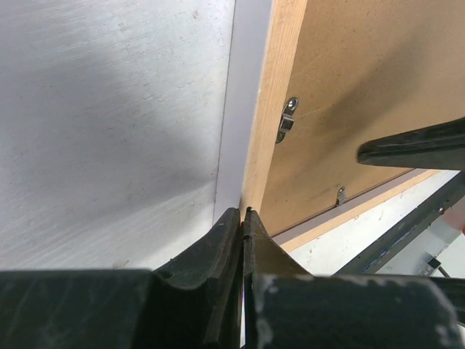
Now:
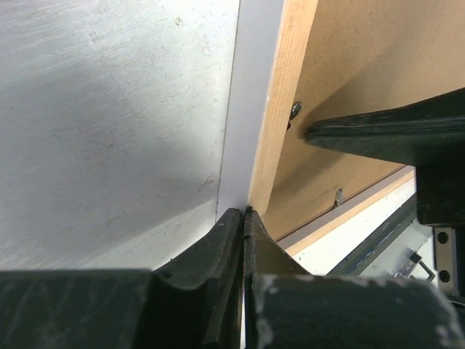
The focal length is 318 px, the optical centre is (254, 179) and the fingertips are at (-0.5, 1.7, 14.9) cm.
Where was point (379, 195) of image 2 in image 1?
[387, 196]
